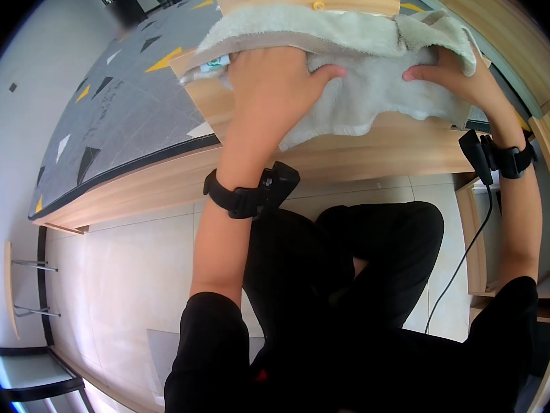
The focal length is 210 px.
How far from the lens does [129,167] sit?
1.124 ft

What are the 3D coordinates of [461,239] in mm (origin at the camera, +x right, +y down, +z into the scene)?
(679, 103, 539)

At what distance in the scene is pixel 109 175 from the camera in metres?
0.34

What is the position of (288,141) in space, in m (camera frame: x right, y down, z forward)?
(0.019, -0.096, 0.303)

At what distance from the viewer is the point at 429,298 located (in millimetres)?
516

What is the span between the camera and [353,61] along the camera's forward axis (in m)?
0.17

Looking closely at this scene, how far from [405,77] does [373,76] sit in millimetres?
51

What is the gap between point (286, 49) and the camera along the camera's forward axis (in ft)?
0.45

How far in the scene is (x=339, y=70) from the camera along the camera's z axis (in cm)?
18.2

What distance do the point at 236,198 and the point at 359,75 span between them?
0.19 m

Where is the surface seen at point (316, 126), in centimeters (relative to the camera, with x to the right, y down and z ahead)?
(5.8, -11.3, 27.9)

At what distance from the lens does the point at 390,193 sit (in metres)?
0.62

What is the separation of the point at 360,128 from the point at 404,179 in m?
0.53

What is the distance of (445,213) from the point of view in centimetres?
57.1

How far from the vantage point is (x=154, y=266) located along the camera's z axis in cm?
73.4
